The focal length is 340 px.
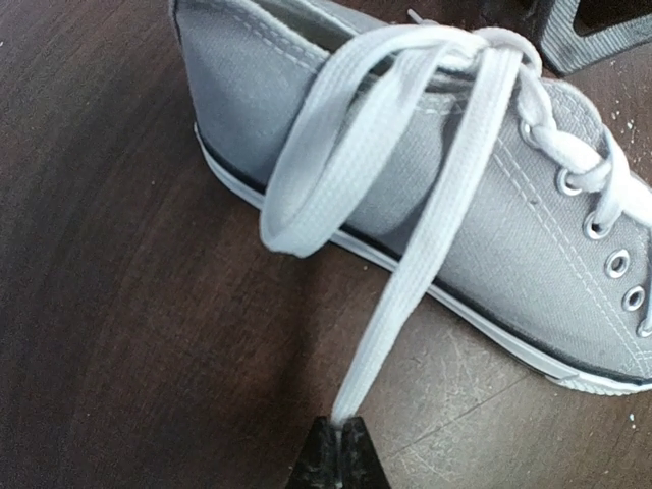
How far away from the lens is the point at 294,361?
115 millimetres

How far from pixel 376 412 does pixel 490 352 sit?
50mm

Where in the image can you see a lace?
(429, 254)

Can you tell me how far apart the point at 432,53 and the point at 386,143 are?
0.076ft

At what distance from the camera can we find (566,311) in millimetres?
84

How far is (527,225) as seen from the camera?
78mm

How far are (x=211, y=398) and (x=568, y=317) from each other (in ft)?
0.398

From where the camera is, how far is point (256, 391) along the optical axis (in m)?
0.112

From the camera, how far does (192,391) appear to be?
0.110m

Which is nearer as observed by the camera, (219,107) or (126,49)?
(219,107)

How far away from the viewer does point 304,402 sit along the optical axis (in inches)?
4.46

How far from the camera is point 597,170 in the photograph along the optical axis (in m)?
0.066

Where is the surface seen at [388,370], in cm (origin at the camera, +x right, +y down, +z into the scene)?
(1.9, 4.1, 11.7)

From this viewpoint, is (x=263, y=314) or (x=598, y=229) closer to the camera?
(x=598, y=229)

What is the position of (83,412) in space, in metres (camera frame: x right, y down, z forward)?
(-0.102, 0.064, 0.104)

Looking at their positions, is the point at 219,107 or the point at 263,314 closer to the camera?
the point at 219,107

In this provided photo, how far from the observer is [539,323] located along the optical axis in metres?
0.090

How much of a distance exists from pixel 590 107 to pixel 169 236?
0.455 ft
